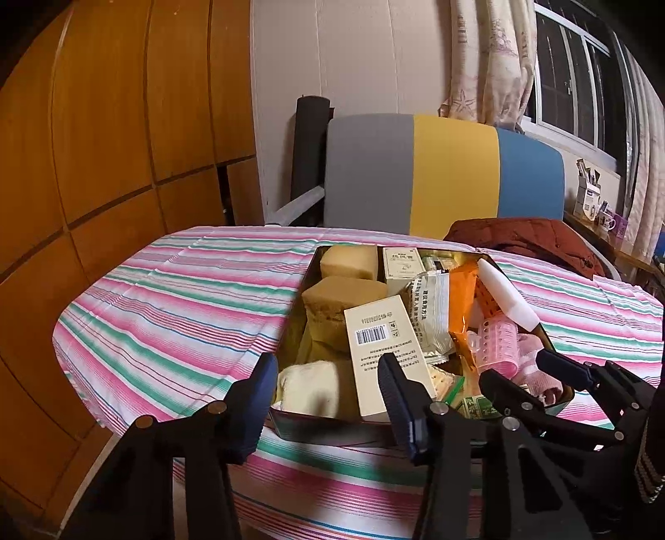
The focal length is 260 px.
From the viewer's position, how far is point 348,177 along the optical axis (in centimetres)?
99.5

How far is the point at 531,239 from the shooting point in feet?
1.494

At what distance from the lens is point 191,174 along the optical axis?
0.869 metres

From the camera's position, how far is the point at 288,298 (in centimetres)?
36.0

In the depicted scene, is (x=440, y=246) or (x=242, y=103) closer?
(x=440, y=246)

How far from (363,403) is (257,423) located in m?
0.082

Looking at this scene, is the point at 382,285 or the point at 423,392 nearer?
the point at 423,392

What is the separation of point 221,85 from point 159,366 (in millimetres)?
1257

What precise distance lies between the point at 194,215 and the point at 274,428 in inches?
39.46

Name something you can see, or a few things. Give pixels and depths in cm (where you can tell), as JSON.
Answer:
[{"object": "sponge blocks", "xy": [343, 304]}, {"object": "table", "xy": [166, 299], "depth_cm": 37.3}]

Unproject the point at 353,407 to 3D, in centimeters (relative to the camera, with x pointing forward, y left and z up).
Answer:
(17.6, -2.0, -8.7)

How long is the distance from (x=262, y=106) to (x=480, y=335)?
1.511 m

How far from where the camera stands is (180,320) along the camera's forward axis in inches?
12.87

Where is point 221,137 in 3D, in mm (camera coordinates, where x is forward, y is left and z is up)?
(979, 498, 725)

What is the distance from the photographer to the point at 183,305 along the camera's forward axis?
0.357 m

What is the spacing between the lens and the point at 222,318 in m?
0.329

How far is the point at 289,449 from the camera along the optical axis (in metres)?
0.176

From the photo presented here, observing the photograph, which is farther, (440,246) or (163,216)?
(163,216)
